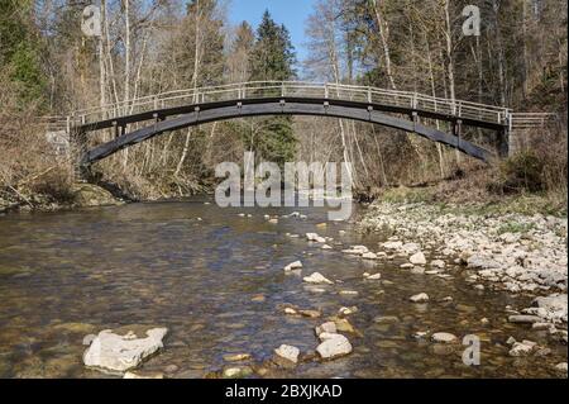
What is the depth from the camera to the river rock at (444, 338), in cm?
565.6
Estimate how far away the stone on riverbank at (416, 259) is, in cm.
961.7
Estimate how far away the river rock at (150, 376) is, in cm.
470.7
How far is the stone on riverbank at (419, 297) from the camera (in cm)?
724.2
